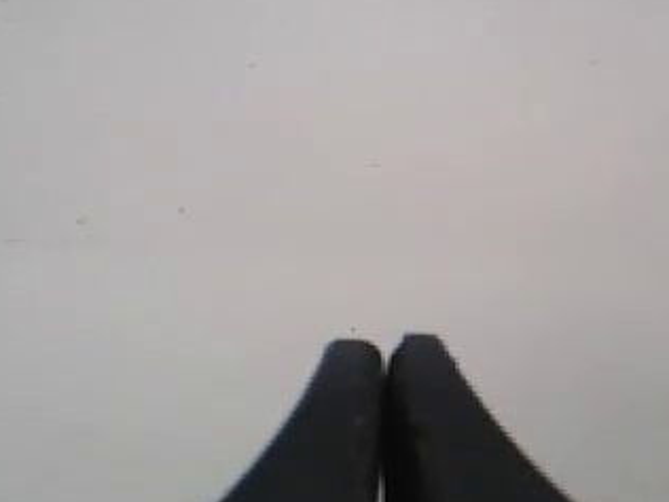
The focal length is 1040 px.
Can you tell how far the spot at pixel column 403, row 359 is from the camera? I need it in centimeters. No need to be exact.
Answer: roughly 12 centimeters
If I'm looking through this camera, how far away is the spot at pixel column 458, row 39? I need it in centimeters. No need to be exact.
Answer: roughly 59 centimeters
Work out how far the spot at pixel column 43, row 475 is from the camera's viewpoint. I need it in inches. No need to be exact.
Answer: roughly 14 inches
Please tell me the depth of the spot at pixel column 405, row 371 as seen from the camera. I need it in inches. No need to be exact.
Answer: roughly 4 inches
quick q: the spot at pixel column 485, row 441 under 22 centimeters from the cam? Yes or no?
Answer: yes
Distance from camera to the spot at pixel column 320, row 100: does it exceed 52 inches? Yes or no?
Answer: no
